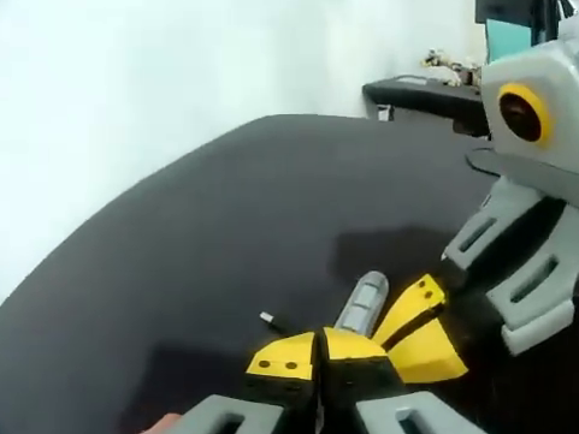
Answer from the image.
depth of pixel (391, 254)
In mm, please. 178 mm
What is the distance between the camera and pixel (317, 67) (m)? 0.723 m
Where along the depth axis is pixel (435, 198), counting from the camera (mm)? 229 mm
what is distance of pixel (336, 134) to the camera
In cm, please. 42.5 cm
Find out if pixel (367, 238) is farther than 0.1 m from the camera yes
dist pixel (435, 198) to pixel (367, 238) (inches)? 3.9 in
